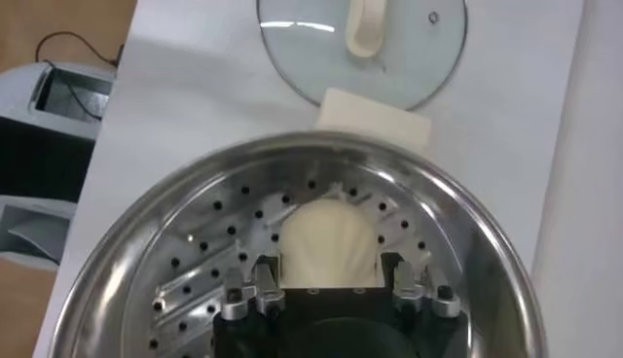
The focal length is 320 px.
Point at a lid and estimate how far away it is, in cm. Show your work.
Pixel: (377, 49)
Edges: (269, 54), (458, 54)
Size in the image = 458 − 269 = 189 px
Physical size ≈ 25.5 cm
Depth = focal length × physical size / size in the image = 320 × 25.5 / 189 = 43.2 cm
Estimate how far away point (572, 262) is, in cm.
41.2
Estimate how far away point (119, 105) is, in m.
0.395
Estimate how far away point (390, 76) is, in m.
0.424
